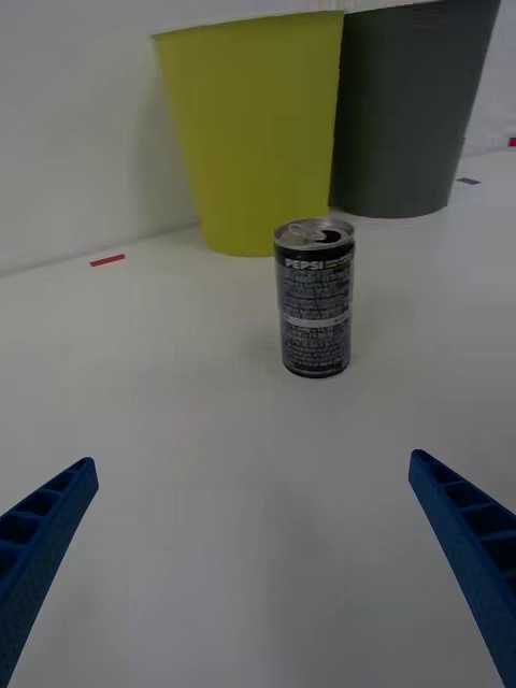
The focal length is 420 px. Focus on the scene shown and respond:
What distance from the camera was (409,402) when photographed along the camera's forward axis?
0.275 metres

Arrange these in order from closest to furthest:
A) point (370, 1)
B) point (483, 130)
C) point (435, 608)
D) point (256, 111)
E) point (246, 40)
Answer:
point (435, 608)
point (246, 40)
point (256, 111)
point (370, 1)
point (483, 130)

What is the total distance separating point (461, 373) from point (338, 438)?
4.24 inches

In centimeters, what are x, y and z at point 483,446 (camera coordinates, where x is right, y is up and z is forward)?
(12.9, -5.7, 23.9)

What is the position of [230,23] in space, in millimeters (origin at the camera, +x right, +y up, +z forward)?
(-22, 274, 354)

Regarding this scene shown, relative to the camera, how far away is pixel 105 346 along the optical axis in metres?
0.373

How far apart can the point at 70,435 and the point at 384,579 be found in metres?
0.209

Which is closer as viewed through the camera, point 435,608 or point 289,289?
point 435,608

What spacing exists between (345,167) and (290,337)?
369mm

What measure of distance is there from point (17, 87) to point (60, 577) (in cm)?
49.5

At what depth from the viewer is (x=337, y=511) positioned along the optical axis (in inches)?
8.40

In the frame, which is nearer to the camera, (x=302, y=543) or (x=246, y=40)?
(x=302, y=543)

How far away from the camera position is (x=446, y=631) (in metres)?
0.164

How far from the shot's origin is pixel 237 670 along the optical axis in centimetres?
16.1

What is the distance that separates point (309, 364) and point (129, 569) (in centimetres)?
17.0

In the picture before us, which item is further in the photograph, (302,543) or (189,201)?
(189,201)

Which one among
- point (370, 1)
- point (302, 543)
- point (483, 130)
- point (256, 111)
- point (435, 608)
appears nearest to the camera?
point (435, 608)

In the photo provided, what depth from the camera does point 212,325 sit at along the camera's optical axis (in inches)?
15.19

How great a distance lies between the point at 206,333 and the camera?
37.4cm

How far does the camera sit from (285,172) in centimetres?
44.8

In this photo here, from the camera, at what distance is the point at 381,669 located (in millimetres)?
156

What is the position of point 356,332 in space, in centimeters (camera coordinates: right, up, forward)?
(8.3, 1.1, 35.2)

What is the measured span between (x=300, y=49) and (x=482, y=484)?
38.5 centimetres
